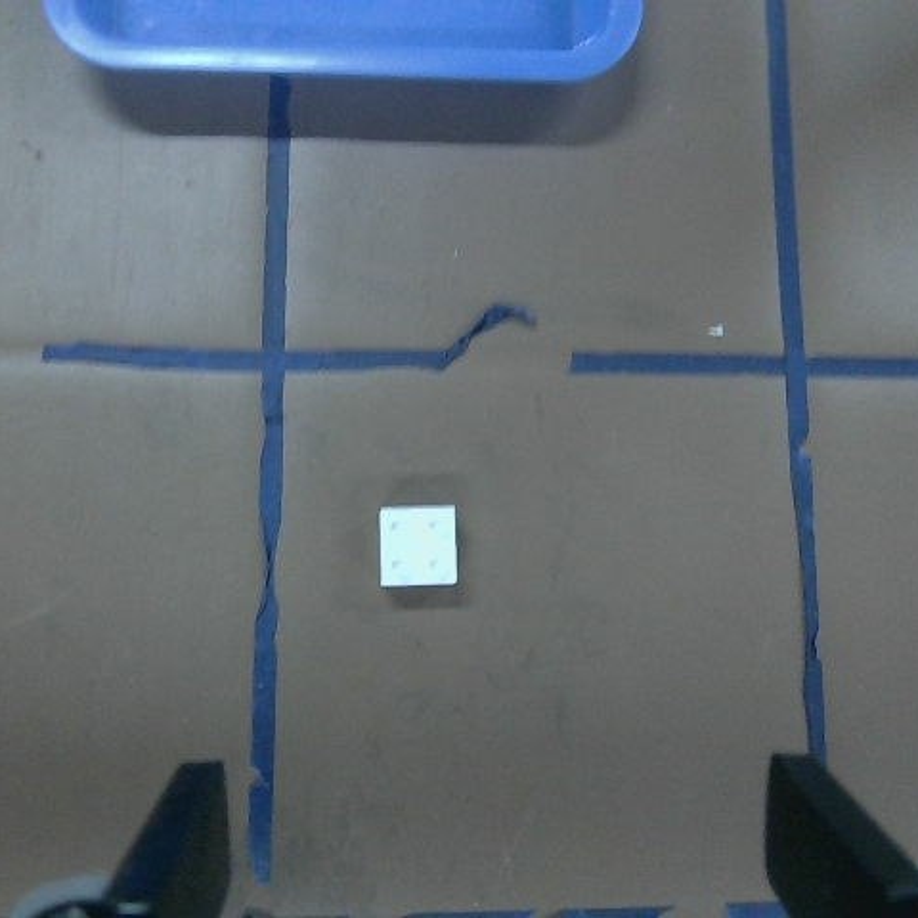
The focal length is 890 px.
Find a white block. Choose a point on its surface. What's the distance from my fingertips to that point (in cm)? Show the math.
Where the fingertips would meet: at (491, 779), depth ≈ 16.0 cm
White block: at (415, 534), depth ≈ 36.9 cm
Ahead = object depth − fingertip depth = 36.9 − 16.0 = 20.9 cm
Right of the fingertips ≈ -1.6 cm
Down from the fingertips ≈ -2.6 cm
Distance = √(ahead² + right² + down²) = √(20.9² + (-1.6)² + (-2.6)²) = 21.1 cm
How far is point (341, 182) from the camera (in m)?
0.41
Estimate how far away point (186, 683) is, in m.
0.38
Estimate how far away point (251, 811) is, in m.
0.37
